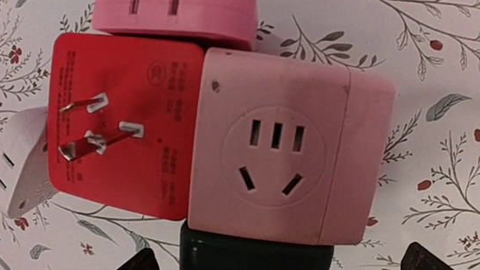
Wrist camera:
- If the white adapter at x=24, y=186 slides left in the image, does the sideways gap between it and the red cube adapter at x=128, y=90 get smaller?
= no
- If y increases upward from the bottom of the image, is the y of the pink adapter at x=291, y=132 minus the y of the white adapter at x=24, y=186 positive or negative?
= positive
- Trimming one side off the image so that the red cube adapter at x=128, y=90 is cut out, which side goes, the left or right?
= left
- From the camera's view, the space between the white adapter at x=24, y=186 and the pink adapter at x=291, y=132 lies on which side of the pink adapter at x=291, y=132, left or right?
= left
